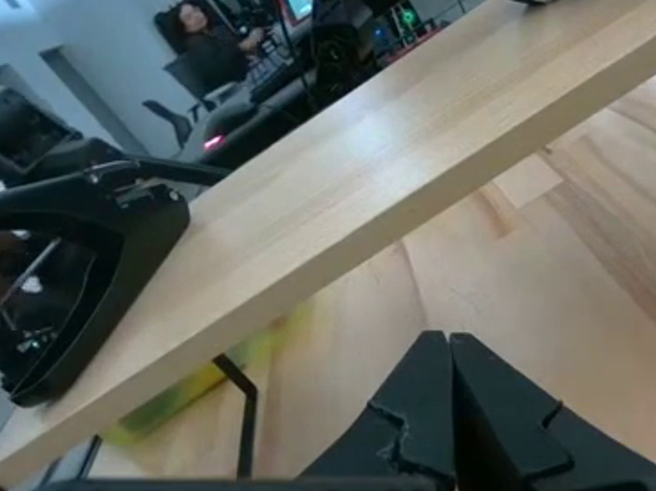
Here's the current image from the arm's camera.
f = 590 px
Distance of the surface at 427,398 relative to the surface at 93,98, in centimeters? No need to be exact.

428 centimeters.

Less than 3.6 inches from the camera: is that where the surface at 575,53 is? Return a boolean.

False

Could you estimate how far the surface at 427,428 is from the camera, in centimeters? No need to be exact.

7 centimeters.

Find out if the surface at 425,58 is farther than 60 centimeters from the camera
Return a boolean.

False

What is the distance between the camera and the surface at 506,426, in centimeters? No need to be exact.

7 centimeters.

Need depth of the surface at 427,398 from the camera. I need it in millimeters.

76 millimeters.

